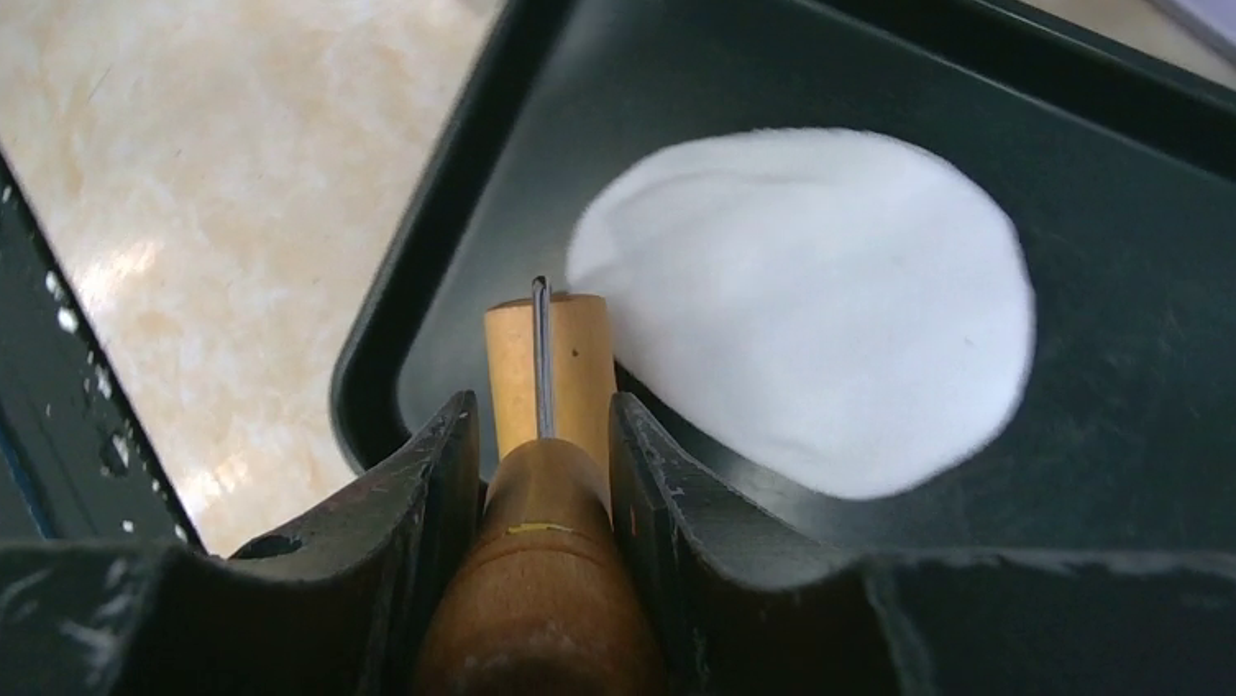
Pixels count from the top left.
Question: For an observer way out past the rolling pin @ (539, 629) and the dough, facing the camera, which would be the background object, the dough or the rolling pin? Return JSON.
Answer: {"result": "the rolling pin"}

Question: Which side of the dough needs a block so the rolling pin can't slide sideways into it, right or left, from the camera's view? Return JSON.
Answer: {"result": "left"}

Question: If the rolling pin and the dough were accidentally swapped, on which side of the rolling pin would the dough then be, right or left? Return JSON.
Answer: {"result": "left"}

